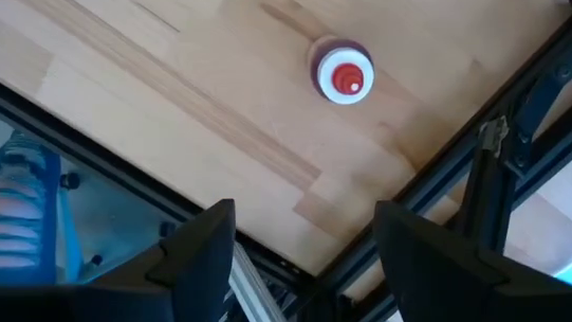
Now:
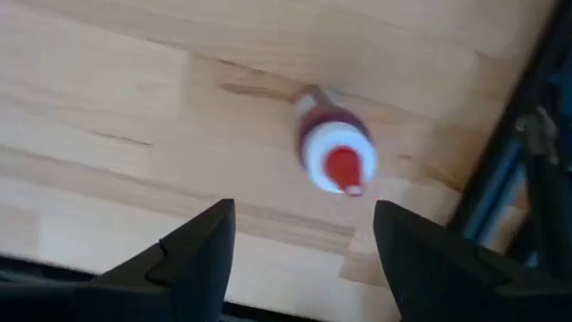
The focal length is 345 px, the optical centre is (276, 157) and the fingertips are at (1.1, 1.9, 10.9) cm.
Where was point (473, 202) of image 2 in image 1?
[422, 182]
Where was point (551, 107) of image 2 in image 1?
[510, 117]
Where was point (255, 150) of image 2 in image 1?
[267, 72]
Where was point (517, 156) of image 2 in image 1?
[470, 153]
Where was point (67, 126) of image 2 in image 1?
out of view
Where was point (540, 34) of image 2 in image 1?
[525, 62]
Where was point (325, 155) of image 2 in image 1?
[333, 71]
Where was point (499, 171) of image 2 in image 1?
[452, 162]
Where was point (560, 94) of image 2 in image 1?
[519, 111]
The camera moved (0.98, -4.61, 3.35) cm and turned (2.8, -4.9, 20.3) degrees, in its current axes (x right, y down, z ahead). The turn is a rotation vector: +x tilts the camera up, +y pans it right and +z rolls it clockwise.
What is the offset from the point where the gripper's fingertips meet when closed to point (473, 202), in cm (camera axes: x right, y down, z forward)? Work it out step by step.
Match in image 1: (422, 182)
Lens distortion: small
Corrected for the turn = (422, 182) rotated by (-2.8, 4.9, -20.3) degrees = (460, 140)
Disparity in y = 140 - 202 = -62 px
Pixels from centre = 140 - 157 = -17 px
Depth = (focal length · move down - pixels from centre · move ahead) / disparity = (345 · (-4.61) - (-17) · 3.35) / (-62) = (-1590.45 - (-56.95)) / (-62) = -1533.5 / (-62) = 24.7 cm
Right of the camera = (x - centre x) · depth / focal length = (473 - 276) · 24.7 / 345 = 14.1 cm
Down from the camera = (y - centre y) · depth / focal length = (202 - 157) · 24.7 / 345 = 3.2 cm
From the fingertips = (right, down, depth) - fingertips = (14.1, 3.2, 24.7) - (1.1, 1.9, 10.9) = (13.0, 1.3, 13.8) cm
If I closed now, would that point be between the fingertips? no
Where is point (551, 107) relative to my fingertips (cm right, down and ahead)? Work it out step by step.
Match in image 1: (510, 117)
Lens distortion: small
Corrected for the turn = (510, 117) rotated by (-2.8, 4.9, -20.3) degrees = (525, 44)
Disparity in y = 44 - 107 = -63 px
Pixels from centre = 44 - 157 = -113 px
Depth = (focal length · move down - pixels from centre · move ahead) / disparity = (345 · (-4.61) - (-113) · 3.35) / (-63) = (-1590.45 - (-378.55)) / (-63) = -1211.9 / (-63) = 19.2 cm
Right of the camera ≈ 15.5 cm
Down from the camera ≈ -2.8 cm
From the fingertips = (right, down, depth) - fingertips = (15.5, -2.8, 19.2) - (1.1, 1.9, 10.9) = (14.4, -4.7, 8.3) cm
If I closed now, would that point be between the fingertips? no
